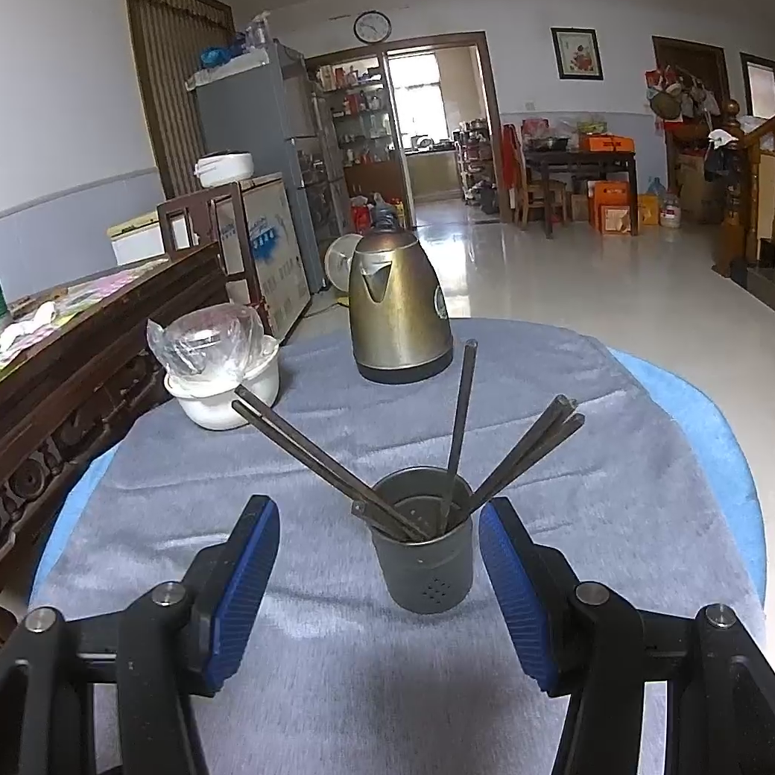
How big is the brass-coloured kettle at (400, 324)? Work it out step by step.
Actual size ≈ 21.8 cm
Endpoints: (389, 231), (407, 382)
Size in the image = √((407 - 389)² + (382 - 231)²) = 152 px
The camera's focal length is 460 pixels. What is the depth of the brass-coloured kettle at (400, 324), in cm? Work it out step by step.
Depth = focal length · actual size / size in the image = 460 · 21.8 / 152 = 66.0 cm
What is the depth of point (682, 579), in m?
0.298
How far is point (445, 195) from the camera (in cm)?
476.8
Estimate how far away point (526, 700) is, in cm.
25.5
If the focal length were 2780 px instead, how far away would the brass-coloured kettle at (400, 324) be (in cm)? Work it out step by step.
Depth = focal length · actual size / size in the image = 2780 · 21.8 / 152 = 398.7 cm
